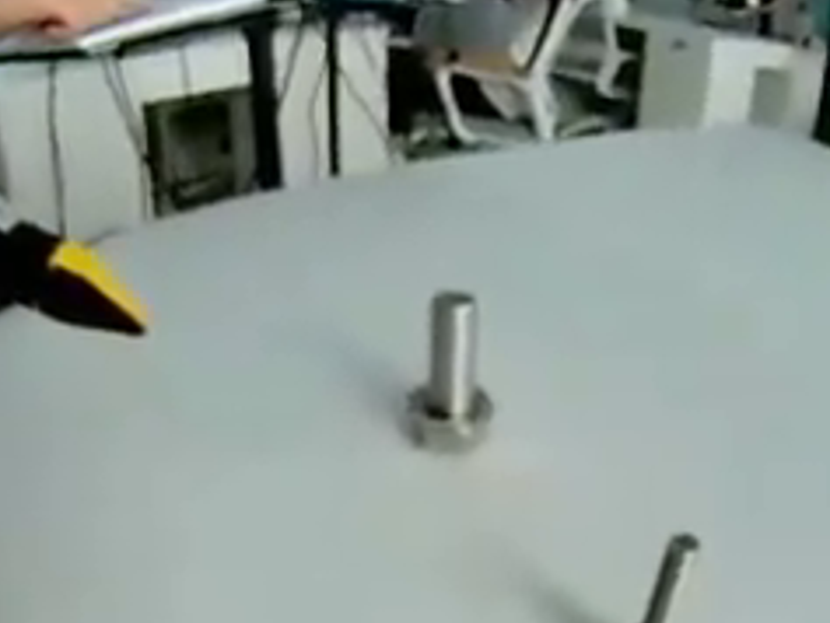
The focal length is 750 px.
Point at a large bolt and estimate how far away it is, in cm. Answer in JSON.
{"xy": [453, 411], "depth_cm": 31.6}
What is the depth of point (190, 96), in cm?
194.5
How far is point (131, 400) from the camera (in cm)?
35.7
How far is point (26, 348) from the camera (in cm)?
40.7
